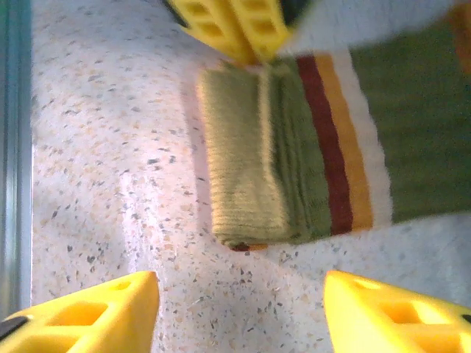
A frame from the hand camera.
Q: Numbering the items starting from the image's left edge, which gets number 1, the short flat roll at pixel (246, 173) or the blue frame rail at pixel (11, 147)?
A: the blue frame rail
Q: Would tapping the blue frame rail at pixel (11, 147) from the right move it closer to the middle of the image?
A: no
